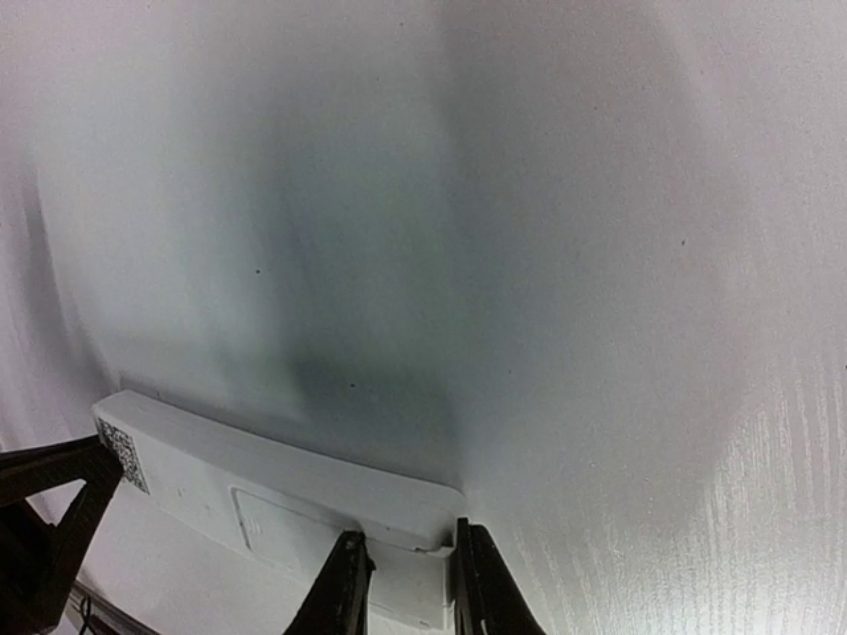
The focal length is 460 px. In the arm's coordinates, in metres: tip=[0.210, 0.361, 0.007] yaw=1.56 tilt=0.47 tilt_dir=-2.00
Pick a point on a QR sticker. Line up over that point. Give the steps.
QR sticker: pixel (119, 442)
Going straight down, the gripper lands at: (411, 550)
Gap right in the image ≈ -0.115 m
Gap up in the image ≈ -0.004 m
Image right, in the arm's axes = (cos(yaw), sin(yaw)) = (cos(1.56), sin(1.56)) = (0.011, 1.000)
Image up, in the arm's axes = (-sin(yaw), cos(yaw)) = (-1.000, 0.011)
Move = gap right * image right + gap up * image up = -0.115 * (0.011, 1.000) + (-0.004) * (-1.000, 0.011) = (0.003, -0.115) m
New position = tip + move = (0.210, 0.361) + (0.003, -0.115) = (0.213, 0.246) m
Distance to move = sqrt(0.003^2 + (-0.115)^2) = 0.115 m
Lined up before moving (within 0.02 m)? 0.115 >= 0.02, so no
